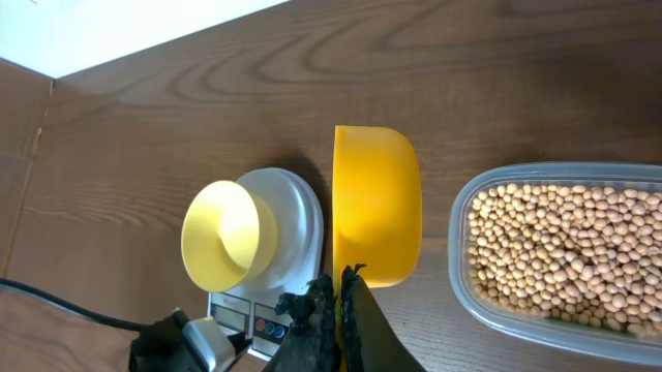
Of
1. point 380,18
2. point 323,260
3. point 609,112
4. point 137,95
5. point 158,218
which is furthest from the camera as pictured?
point 137,95

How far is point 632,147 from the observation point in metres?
0.27

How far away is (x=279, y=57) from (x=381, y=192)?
423 mm

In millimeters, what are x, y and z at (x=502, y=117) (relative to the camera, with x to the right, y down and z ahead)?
(167, -64, 319)

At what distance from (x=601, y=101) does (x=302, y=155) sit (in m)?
0.30

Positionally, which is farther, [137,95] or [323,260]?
[137,95]

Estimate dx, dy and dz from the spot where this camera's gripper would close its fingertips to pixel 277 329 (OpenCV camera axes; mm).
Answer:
(-56, 127, 279)

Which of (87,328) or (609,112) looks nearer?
(609,112)

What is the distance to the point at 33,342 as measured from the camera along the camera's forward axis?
2.181ft

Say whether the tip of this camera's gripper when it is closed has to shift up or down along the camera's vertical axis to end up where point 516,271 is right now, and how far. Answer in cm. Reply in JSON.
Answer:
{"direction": "down", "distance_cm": 2.8}

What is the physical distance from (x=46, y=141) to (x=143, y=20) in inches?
18.76

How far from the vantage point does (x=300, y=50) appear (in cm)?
46.2

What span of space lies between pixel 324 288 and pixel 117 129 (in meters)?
0.72

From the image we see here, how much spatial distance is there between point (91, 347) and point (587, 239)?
71.8 centimetres

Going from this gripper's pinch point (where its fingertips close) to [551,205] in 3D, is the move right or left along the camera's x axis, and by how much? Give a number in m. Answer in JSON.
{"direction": "right", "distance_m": 0.162}

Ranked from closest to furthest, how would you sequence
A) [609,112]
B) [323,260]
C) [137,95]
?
[609,112] < [323,260] < [137,95]

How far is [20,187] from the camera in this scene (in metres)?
0.81

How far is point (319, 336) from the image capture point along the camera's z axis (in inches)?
2.63

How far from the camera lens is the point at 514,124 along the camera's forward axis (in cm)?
31.3

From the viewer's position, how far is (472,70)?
34.2 cm

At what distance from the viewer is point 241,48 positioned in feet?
1.72

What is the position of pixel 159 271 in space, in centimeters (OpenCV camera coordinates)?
(-26.1, 13.6, 51.9)

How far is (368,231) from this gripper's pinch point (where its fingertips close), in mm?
26

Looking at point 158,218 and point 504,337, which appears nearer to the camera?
point 504,337

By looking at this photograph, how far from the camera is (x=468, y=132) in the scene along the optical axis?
33.2 centimetres

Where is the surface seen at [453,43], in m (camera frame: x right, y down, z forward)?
(0.135, -0.150, 0.357)

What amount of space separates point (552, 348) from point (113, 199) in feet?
2.26
